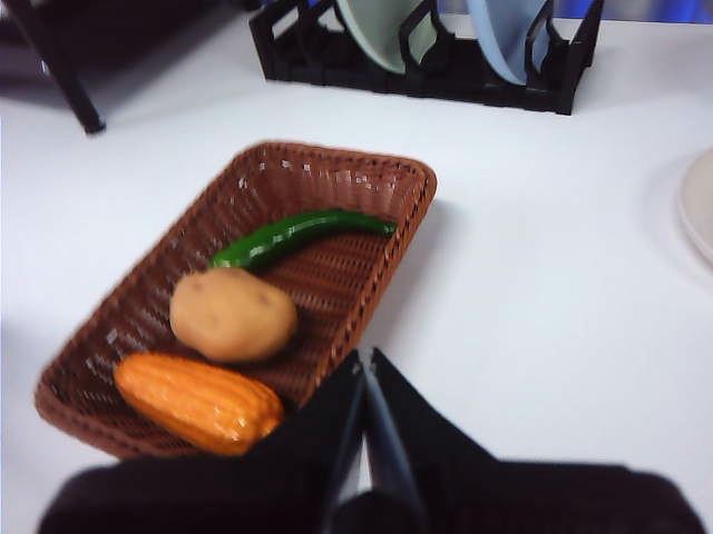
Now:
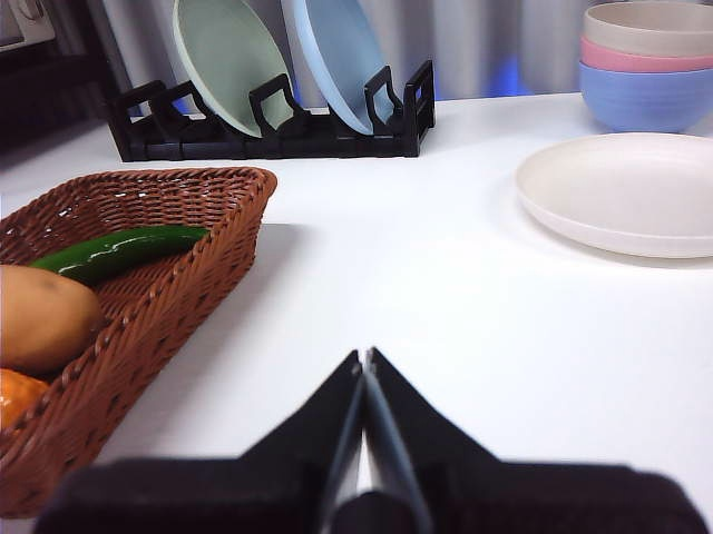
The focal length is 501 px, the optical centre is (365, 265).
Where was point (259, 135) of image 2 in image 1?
[402, 71]
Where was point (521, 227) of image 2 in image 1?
[676, 242]
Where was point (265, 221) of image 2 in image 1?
hidden
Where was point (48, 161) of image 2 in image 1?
[194, 70]
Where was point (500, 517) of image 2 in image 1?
on the gripper
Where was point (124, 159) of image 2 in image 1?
[267, 77]
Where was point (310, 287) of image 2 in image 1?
[459, 286]
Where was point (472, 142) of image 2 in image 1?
[635, 98]
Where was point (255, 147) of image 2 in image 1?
[397, 84]
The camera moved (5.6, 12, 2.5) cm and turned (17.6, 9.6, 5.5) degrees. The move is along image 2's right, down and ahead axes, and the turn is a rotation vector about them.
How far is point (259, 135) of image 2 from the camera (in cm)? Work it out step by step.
Match in image 1: (402, 71)
Lens distortion: small
With the camera's turn undone = (402, 71) rotated by (-17.6, -9.6, -5.5) degrees = (307, 235)
Disparity in y = 235 − 135 = 100 px
Pixels from centre = 235 − 265 = -30 px
Depth = (focal length × move down − pixels from centre × move ahead) / disparity = (501 × 12 − (-30) × 2.5) / 100 = (6012 − (-75)) / 100 = 6087 / 100 = 60.9 cm
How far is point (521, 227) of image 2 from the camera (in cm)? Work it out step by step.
Match in image 1: (676, 242)
Lens distortion: small
With the camera's turn undone = (676, 242) rotated by (-17.6, -9.6, -5.5) degrees = (579, 370)
Disparity in y = 370 − 227 = 143 px
Pixels from centre = 370 − 265 = 105 px
Depth = (focal length × move down − pixels from centre × move ahead) / disparity = (501 × 12 − 105 × 2.5) / 143 = (6012 − 262.5) / 143 = 5749.5 / 143 = 40.2 cm
